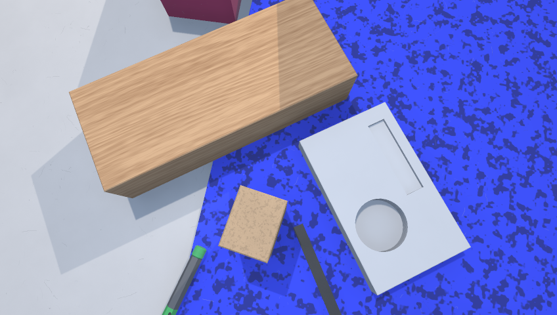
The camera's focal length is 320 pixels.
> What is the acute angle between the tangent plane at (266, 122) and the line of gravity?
0°
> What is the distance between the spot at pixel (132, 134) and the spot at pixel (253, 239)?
5.5 inches
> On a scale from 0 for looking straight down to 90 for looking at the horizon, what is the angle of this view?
13°
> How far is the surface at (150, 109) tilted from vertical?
90°
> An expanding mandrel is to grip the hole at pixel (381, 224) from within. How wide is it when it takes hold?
1.8 inches
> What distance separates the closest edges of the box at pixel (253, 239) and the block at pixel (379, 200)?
1.5 inches
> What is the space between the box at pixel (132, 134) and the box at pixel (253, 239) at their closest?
1.9 inches
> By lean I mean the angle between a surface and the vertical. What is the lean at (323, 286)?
90°
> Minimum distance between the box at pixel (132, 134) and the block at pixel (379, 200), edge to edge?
0.9 inches
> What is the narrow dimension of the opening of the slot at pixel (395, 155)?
0.7 inches
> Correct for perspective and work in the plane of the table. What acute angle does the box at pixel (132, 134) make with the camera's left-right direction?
26°
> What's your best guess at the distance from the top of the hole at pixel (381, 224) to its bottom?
0.5 inches
